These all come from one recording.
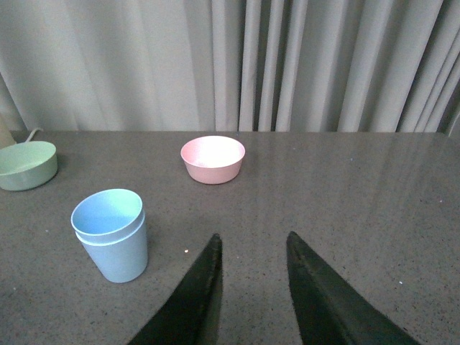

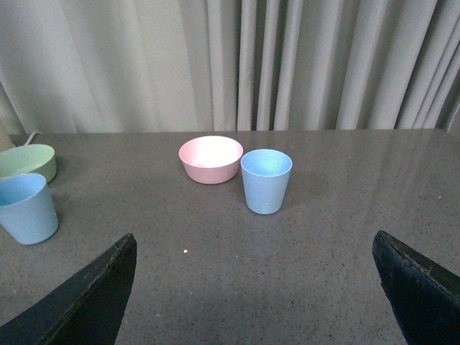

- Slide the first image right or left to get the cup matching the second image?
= right
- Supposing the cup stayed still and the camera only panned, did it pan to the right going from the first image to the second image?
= no
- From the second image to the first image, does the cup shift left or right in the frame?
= left
